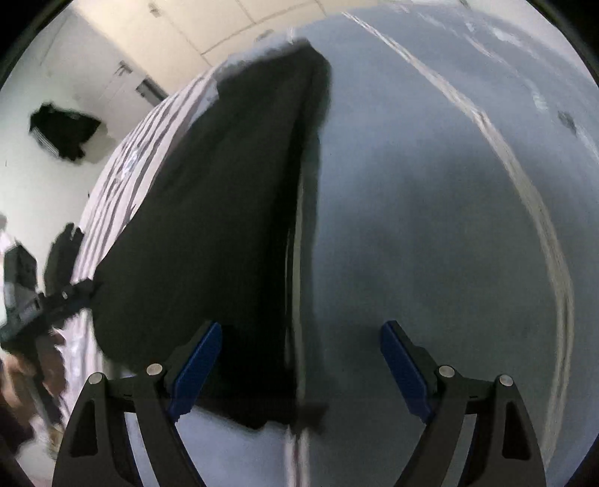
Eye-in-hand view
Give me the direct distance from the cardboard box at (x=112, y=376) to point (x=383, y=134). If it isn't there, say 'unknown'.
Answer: unknown
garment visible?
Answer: Yes.
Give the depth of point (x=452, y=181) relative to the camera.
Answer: ~0.126 meters.
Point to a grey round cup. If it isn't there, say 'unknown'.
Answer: unknown
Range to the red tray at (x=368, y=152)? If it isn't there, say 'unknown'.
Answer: unknown
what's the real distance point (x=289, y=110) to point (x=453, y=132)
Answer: ~0.158 meters.
